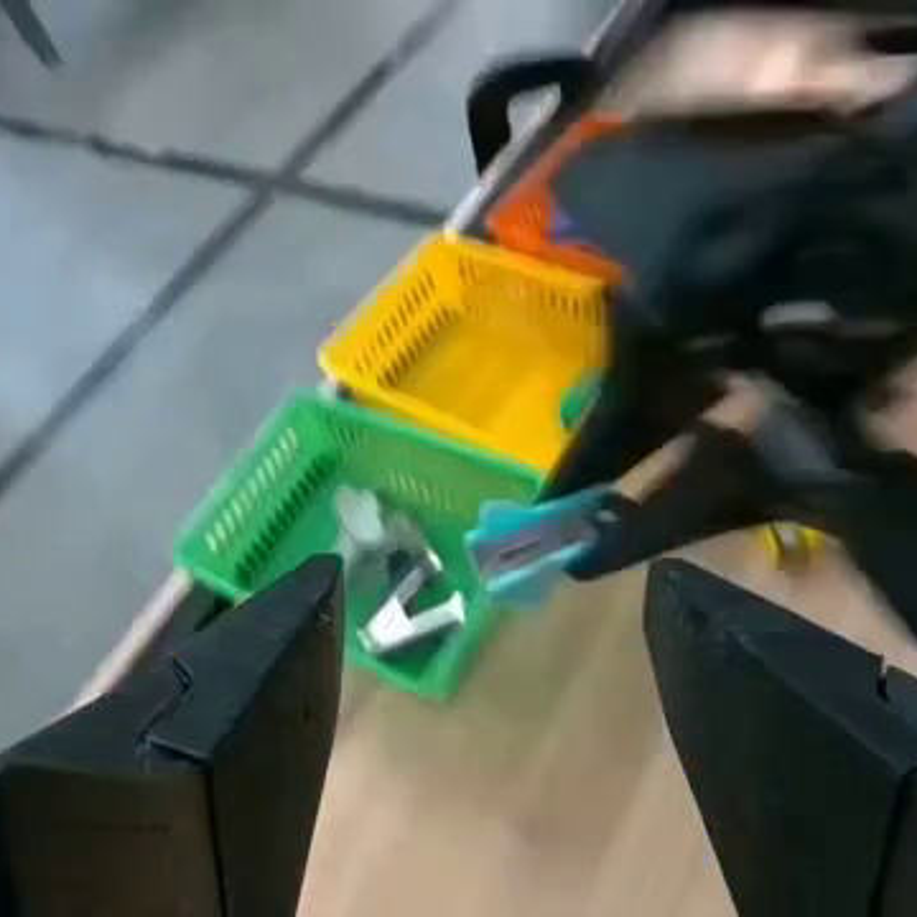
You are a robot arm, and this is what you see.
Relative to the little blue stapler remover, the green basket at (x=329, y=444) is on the left in the image.
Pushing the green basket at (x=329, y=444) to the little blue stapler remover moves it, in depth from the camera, closer
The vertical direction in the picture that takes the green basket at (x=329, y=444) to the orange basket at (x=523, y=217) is up.
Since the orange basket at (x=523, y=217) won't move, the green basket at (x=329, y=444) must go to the right in the image to meet it.
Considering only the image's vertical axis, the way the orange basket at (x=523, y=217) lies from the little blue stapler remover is up.
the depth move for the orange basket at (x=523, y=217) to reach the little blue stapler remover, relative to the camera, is closer
